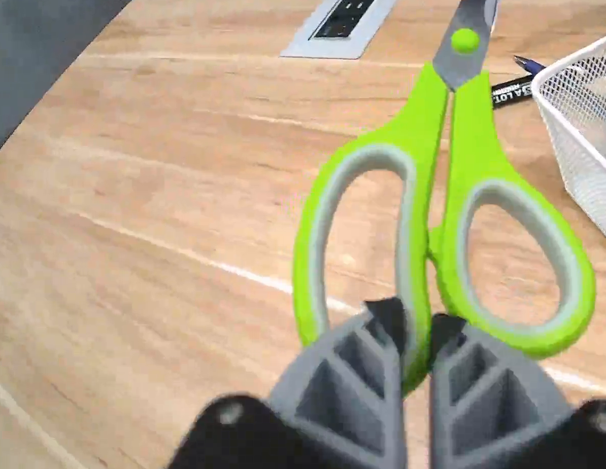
Let me know the depth of the surface at (321,135). Round it.
Answer:
0.49 meters
Let me know the depth of the surface at (118,303). Round it.
Answer:
0.49 meters
Let me know the depth of the surface at (128,429). Round it.
Answer:
0.41 meters
